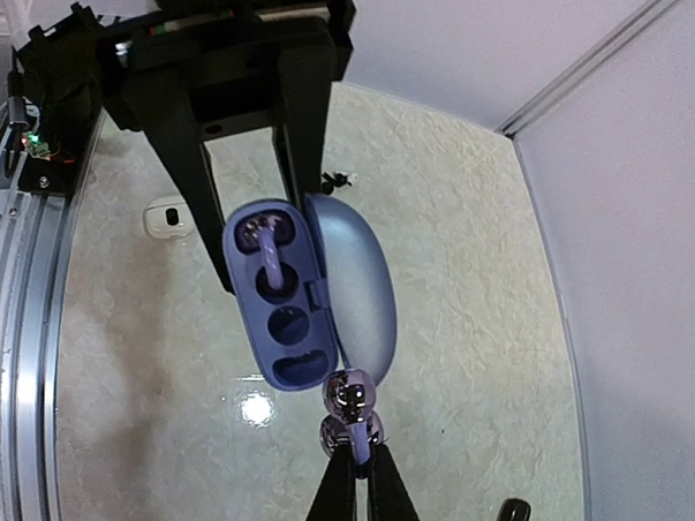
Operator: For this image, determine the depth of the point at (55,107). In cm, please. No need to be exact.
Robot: approx. 30 centimetres
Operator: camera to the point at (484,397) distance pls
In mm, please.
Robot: approx. 472 millimetres
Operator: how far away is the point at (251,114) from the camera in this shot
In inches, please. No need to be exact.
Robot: approx. 6 inches
